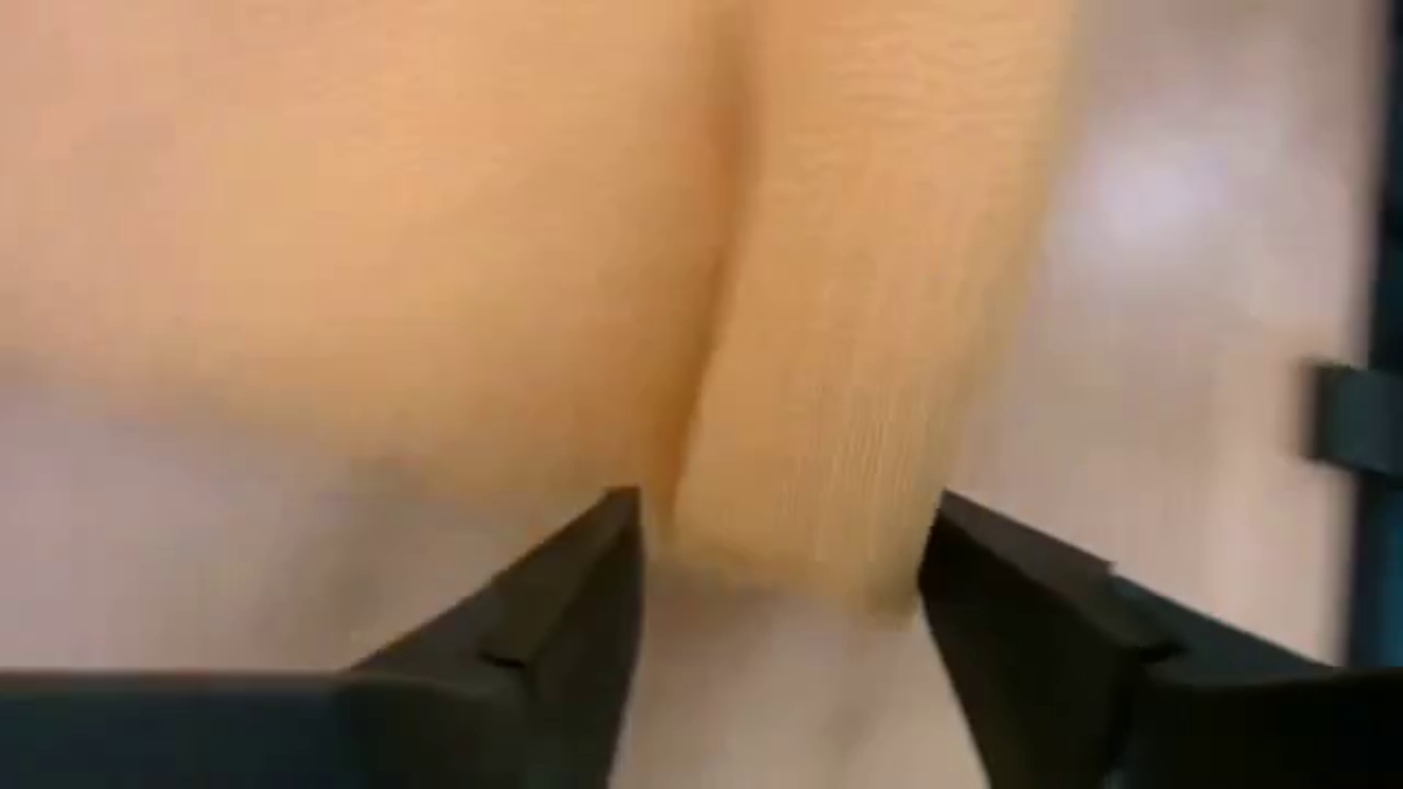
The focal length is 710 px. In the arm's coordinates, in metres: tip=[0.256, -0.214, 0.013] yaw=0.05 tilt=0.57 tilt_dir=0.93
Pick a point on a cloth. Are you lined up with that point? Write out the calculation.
Cloth: pixel (553, 250)
Where the gripper would land: (772, 527)
Gap right in the picture ≈ -0.030 m
Gap up in the picture ≈ 0.049 m
Picture right, in the arm's axes = (cos(yaw), sin(yaw)) = (cos(0.05), sin(0.05)) = (0.999, 0.050)
Picture up, in the arm's axes = (-sin(yaw), cos(yaw)) = (-0.050, 0.999)
Move = gap right · picture right + gap up · picture up = -0.030 · (0.999, 0.050) + 0.049 · (-0.050, 0.999) = (-0.032, 0.047) m
New position = tip + move = (0.256, -0.214) + (-0.032, 0.047) = (0.224, -0.167) m
Length of the move = √((-0.032)² + 0.047²) = 0.057 m
Lined up (within 0.02 m)? 0.057 ≥ 0.02, so no
